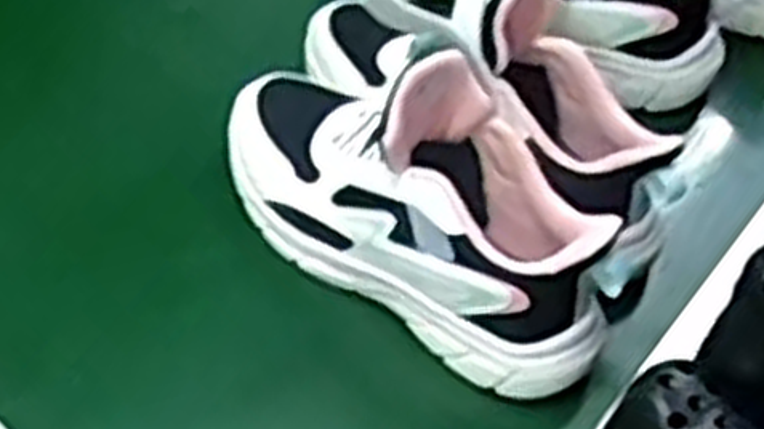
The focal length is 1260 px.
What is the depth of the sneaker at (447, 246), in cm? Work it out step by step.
Edges: (265, 74), (576, 385)
Actual size parallel to the image plane ≈ 25.2 cm
Size in the image = √((576 − 265)² + (385 − 74)²) = 440 px
Distance = focal length × actual size ÷ size in the image = 1260 × 25.2 ÷ 440 = 72.2 cm
